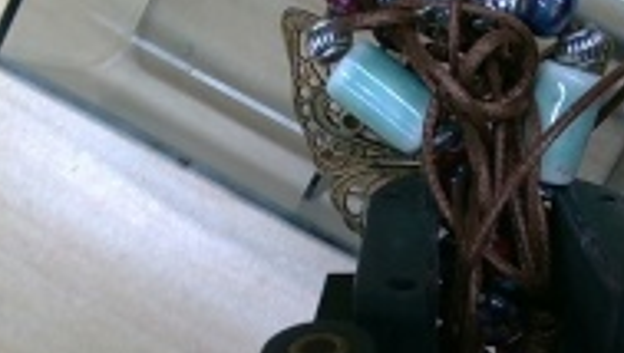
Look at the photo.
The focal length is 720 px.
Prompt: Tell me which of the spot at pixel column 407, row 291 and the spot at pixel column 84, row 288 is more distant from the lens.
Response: the spot at pixel column 84, row 288

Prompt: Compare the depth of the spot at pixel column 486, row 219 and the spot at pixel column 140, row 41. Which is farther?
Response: the spot at pixel column 140, row 41

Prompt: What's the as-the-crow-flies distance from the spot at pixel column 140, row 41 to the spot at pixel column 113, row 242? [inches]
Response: around 2.0 inches

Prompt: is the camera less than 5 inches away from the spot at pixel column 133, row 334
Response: no

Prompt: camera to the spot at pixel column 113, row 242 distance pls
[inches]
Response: around 7.5 inches

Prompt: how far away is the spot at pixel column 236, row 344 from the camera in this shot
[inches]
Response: around 7.3 inches

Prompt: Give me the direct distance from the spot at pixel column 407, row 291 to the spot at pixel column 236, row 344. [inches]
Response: around 4.7 inches

